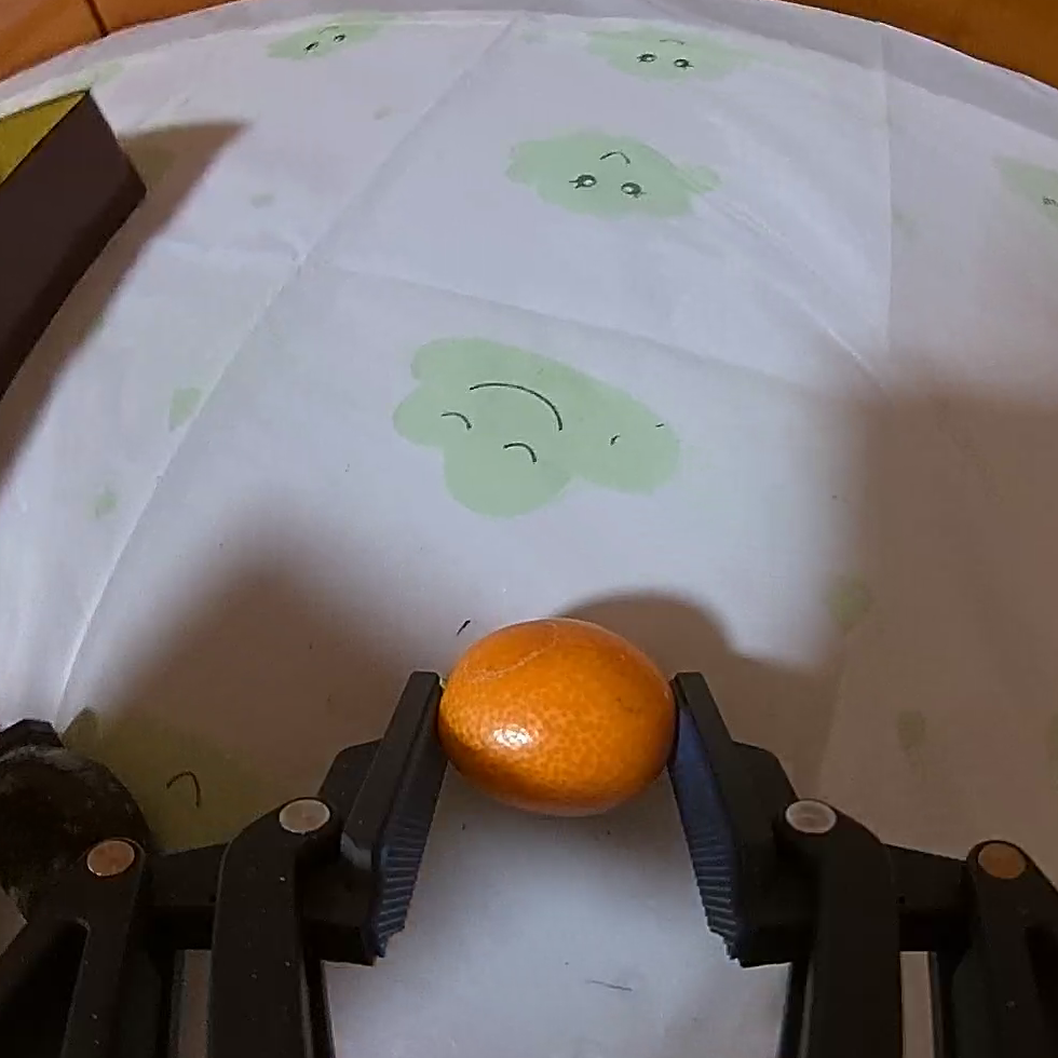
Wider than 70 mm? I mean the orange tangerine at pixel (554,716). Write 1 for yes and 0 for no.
0
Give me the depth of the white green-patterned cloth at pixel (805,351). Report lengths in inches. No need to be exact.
The white green-patterned cloth at pixel (805,351) sits 6 in from the camera.
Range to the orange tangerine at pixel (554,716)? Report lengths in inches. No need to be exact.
From where the picture was taken, the orange tangerine at pixel (554,716) is about 4 in away.
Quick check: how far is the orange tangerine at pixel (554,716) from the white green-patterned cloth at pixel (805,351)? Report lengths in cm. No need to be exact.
The vector from the orange tangerine at pixel (554,716) to the white green-patterned cloth at pixel (805,351) has a length of 12 cm.
